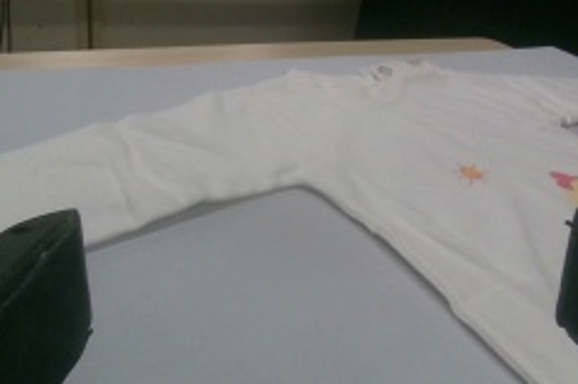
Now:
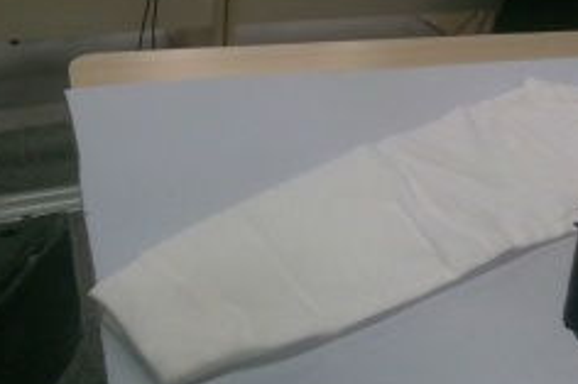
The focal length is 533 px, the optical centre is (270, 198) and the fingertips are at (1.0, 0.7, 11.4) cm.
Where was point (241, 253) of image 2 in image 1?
out of view
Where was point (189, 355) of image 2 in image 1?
out of view
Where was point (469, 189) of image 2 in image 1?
[190, 156]
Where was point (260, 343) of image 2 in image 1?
out of view
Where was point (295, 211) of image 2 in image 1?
out of view
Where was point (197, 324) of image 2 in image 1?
out of view
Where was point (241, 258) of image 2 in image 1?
out of view
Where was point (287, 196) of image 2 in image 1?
out of view
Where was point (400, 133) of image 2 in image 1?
[142, 113]
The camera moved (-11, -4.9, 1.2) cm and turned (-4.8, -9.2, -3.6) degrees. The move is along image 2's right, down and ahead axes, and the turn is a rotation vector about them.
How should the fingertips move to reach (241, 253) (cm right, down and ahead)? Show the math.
In image 1: out of view, so can't triangulate
Depth by eye ≈ 25.5 cm
Right of the camera = (x - centre x) × depth / focal length = (241 - 270) × 25.5 / 533 = -1.4 cm
Down from the camera = (y - centre y) × depth / focal length = (253 - 198) × 25.5 / 533 = 2.6 cm
Offset = (right, down, depth) - fingertips = (-1.4, 2.6, 25.5) - (1.0, 0.7, 11.4) = (-2.4, 1.9, 14.1) cm
Between the fingers? no
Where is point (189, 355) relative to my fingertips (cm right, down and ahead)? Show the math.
In image 1: out of view, so can't triangulate
Depth by eye ≈ 20.8 cm
Right of the camera = (x - centre x) × depth / focal length = (189 - 270) × 20.8 / 533 = -3.2 cm
Down from the camera = (y - centre y) × depth / focal length = (355 - 198) × 20.8 / 533 = 6.1 cm
Offset = (right, down, depth) - fingertips = (-3.2, 6.1, 20.8) - (1.0, 0.7, 11.4) = (-4.2, 5.4, 9.4) cm
Between the fingers? no
